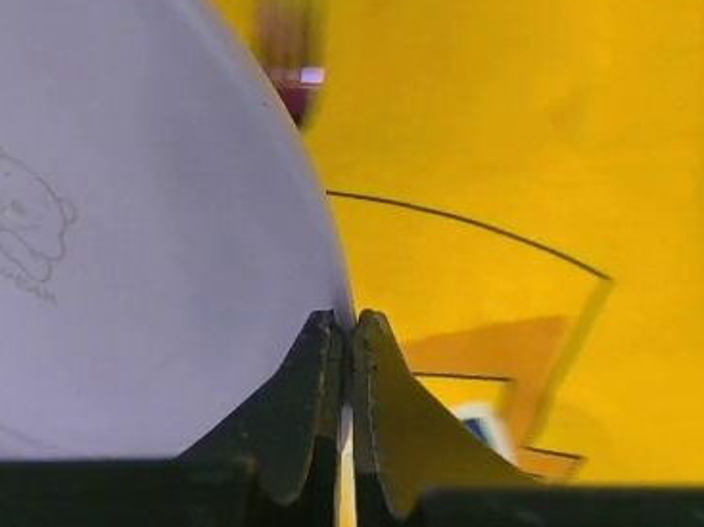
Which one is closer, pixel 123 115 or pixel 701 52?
pixel 123 115

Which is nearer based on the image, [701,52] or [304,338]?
[304,338]

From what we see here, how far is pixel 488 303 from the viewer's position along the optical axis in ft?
1.17

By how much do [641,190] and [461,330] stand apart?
0.11 meters

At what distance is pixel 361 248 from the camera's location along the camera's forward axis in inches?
13.75

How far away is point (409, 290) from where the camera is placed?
0.35m

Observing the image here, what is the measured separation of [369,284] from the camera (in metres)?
0.35

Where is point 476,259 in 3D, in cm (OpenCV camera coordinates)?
(5.8, -0.2, 35.2)

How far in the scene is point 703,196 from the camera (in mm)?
349

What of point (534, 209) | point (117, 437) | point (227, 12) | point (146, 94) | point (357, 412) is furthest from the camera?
point (534, 209)

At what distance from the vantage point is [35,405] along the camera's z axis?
21.1cm

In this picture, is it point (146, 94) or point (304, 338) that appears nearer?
point (304, 338)

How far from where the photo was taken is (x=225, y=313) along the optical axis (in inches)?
7.00

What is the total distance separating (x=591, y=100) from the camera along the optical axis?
33.6 cm

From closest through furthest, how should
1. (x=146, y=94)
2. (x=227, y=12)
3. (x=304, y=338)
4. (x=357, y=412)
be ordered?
(x=357, y=412)
(x=304, y=338)
(x=146, y=94)
(x=227, y=12)

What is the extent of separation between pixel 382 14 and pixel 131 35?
0.20 metres

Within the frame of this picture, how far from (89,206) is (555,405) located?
0.27m

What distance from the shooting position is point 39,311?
0.643 feet

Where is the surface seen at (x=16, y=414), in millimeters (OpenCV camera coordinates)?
(-96, 43, 213)

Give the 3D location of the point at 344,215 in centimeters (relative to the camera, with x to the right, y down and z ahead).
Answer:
(-0.4, -2.2, 34.5)

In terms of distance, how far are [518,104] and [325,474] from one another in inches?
11.23

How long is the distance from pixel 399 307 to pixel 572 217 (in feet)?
0.30
